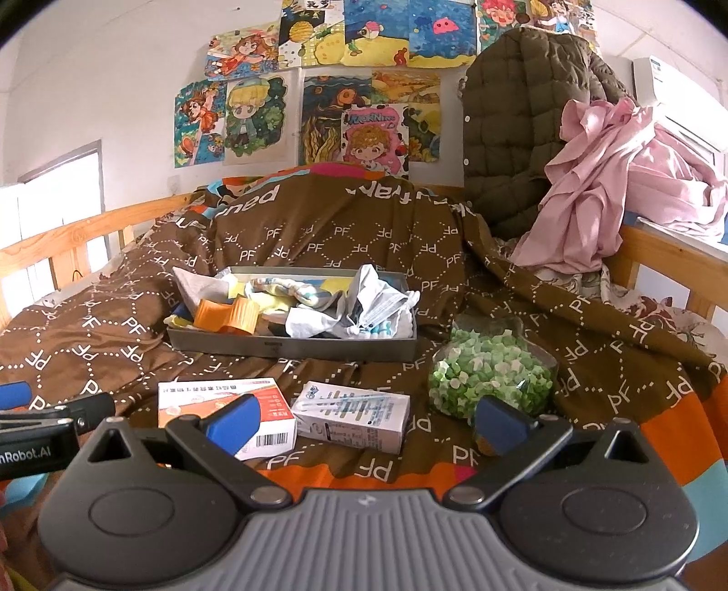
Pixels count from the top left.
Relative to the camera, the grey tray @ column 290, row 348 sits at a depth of 43.1cm.
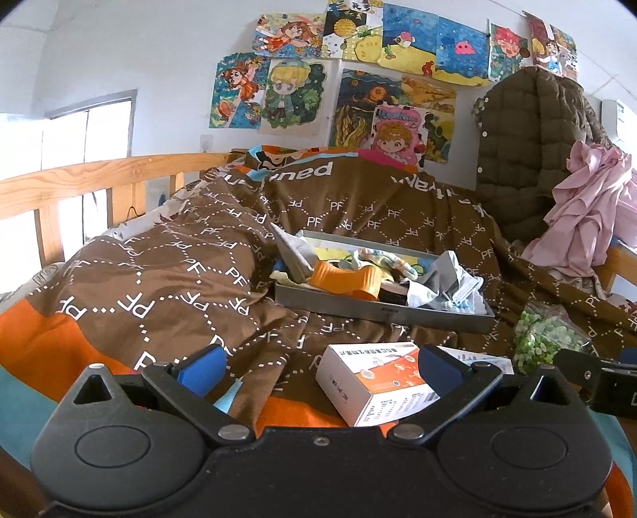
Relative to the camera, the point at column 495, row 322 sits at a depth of 46.8cm.
